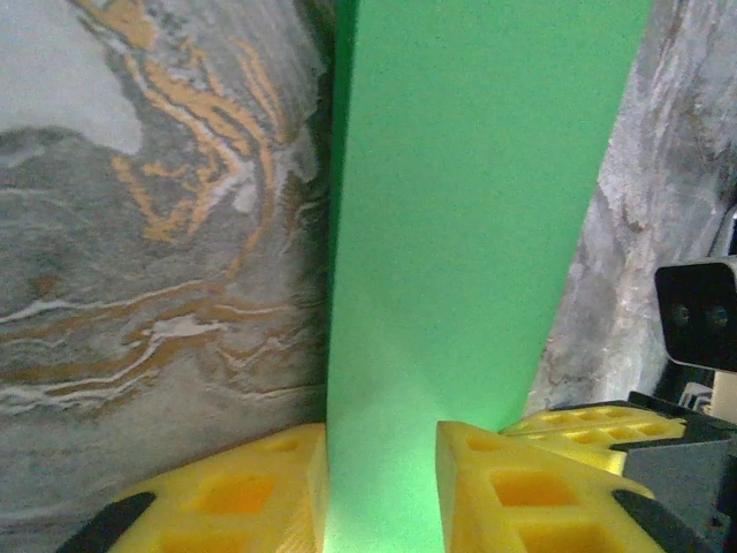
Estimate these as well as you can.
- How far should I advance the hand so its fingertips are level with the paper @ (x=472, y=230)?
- about 2.7 cm
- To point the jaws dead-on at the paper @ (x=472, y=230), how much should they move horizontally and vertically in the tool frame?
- right by 2.0 cm; up by 3.7 cm
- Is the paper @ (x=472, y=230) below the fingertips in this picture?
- no
